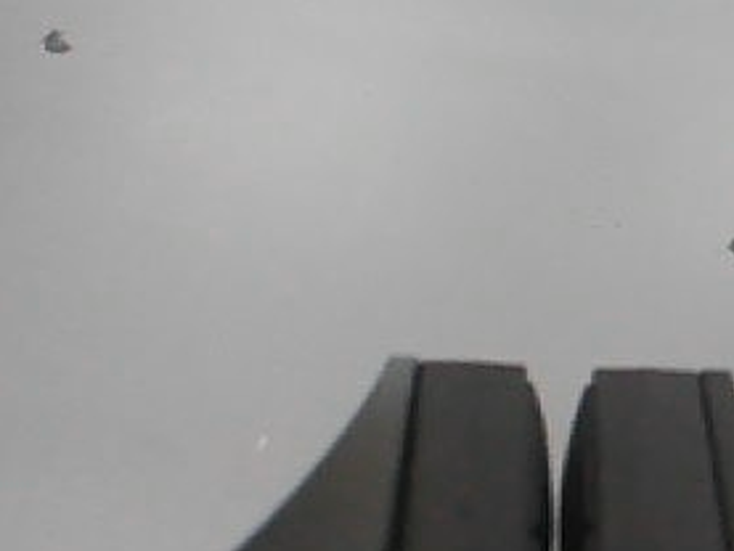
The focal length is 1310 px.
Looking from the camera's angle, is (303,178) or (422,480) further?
(303,178)

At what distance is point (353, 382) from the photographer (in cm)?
121.4

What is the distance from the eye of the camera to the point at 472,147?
138.7 cm

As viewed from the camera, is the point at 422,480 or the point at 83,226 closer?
the point at 422,480

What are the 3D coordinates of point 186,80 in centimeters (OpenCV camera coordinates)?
(-18.6, -20.3, 138.6)

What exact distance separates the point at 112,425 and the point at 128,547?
10.7cm

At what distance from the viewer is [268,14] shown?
145.6cm

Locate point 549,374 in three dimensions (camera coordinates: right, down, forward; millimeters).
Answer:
(173, 95, 1246)

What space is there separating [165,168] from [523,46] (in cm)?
43.8

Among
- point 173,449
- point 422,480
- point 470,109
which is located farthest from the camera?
point 470,109

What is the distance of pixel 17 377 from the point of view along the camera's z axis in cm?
117.5

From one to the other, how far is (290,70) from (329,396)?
1.298 feet

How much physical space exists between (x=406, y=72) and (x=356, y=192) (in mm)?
182

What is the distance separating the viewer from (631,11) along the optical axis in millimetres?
1544

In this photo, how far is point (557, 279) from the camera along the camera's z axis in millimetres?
1303

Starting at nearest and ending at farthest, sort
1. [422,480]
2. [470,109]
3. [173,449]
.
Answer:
1. [422,480]
2. [173,449]
3. [470,109]

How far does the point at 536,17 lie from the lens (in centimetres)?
151.6

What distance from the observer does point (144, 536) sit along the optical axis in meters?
1.117

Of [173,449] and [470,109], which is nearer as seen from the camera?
[173,449]

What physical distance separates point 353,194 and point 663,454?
4.001 feet

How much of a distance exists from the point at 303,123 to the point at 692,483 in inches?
50.37

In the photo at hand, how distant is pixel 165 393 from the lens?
1182mm

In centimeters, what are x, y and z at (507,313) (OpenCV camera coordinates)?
(13.6, 3.8, 127.2)
